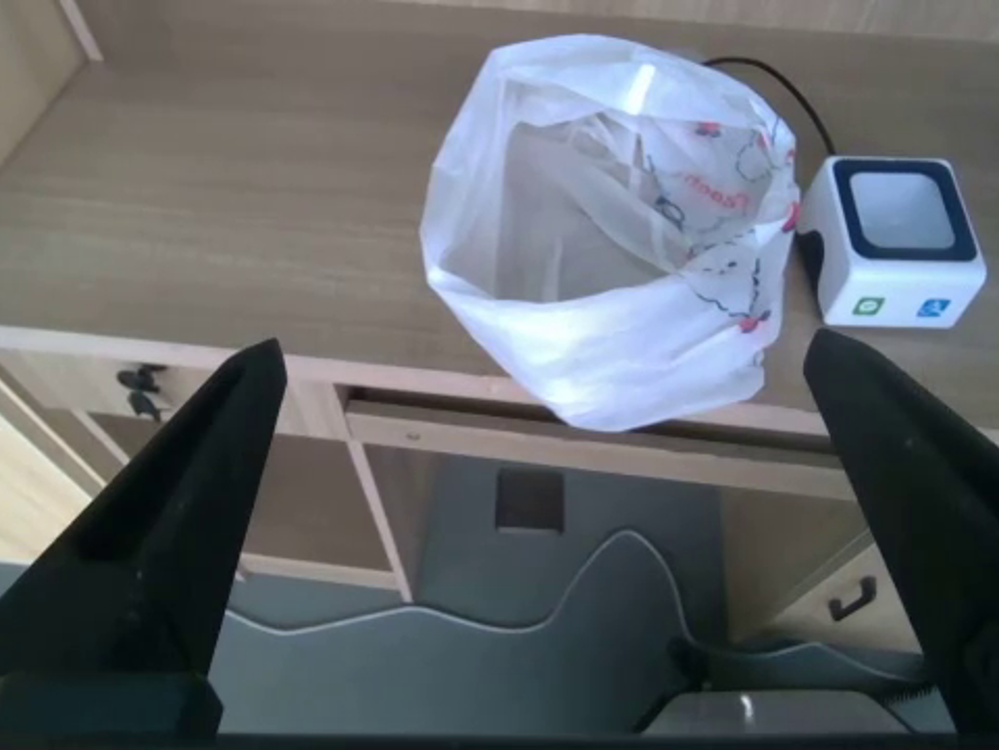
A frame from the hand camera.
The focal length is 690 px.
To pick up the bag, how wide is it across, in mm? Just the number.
244

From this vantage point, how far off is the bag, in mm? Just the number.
543

